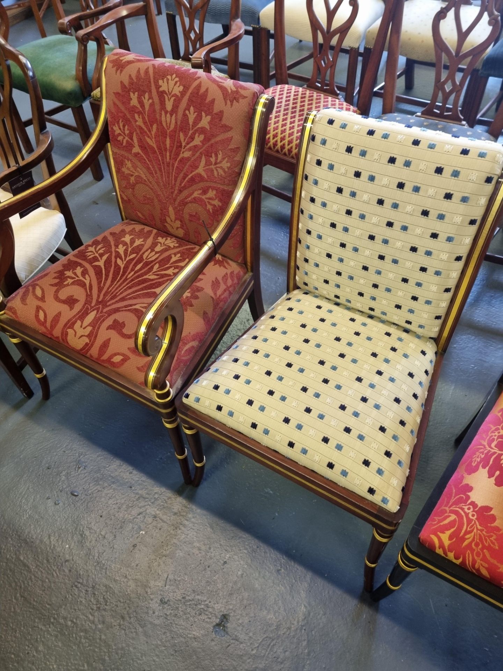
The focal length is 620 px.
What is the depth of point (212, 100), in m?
1.52
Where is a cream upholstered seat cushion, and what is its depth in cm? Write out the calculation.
Location: (325, 392)
Opposite edges: (222, 355), (417, 426)
Apparent size = √((417 − 222)² + (426 − 355)²) = 208 px
Real size ≈ 48.8 cm
Depth = focal length × real size ÷ apparent size = 620 × 48.8 ÷ 208 = 145.5 cm
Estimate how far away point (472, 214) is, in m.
1.32
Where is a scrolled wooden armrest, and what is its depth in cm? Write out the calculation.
Location: (193, 269)
Opposite edges: (145, 382), (274, 100)
Apparent size = √((274 − 145)² + (382 − 100)²) = 310 px
Real size ≈ 72.4 cm
Depth = focal length × real size ÷ apparent size = 620 × 72.4 ÷ 310 = 144.8 cm
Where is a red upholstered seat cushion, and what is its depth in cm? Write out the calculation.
Location: (123, 296)
Opposite edges: (6, 310), (241, 278)
Apparent size = √((241 − 6)² + (310 − 278)²) = 237 px
Real size ≈ 64.1 cm
Depth = focal length × real size ÷ apparent size = 620 × 64.1 ÷ 237 = 167.7 cm
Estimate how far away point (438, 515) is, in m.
1.28
